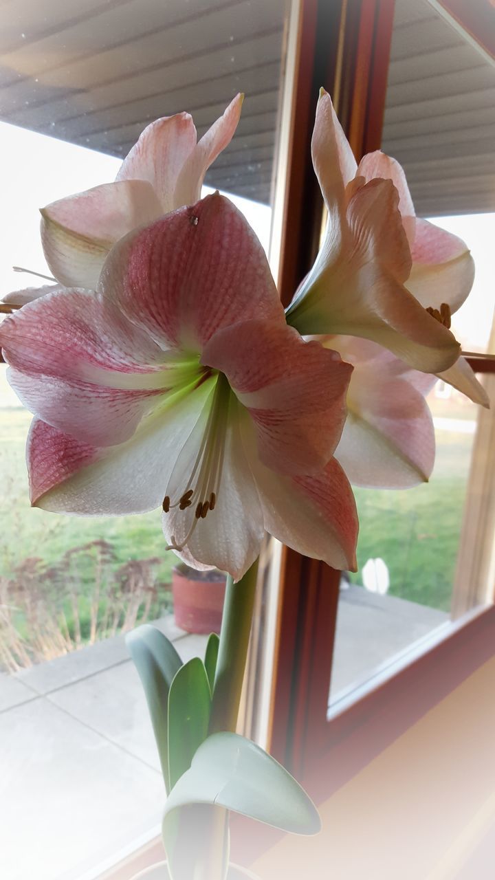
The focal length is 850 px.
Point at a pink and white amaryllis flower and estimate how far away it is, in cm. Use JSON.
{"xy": [364, 261], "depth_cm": 40.8}
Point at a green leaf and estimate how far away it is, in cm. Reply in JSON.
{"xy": [155, 681], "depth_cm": 55.9}
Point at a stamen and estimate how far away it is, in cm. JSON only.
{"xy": [205, 465], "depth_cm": 43.9}
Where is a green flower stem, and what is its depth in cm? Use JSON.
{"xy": [232, 651], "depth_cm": 48.4}
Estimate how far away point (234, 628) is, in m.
0.483
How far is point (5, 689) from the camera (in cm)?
69.8
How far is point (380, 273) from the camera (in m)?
0.395
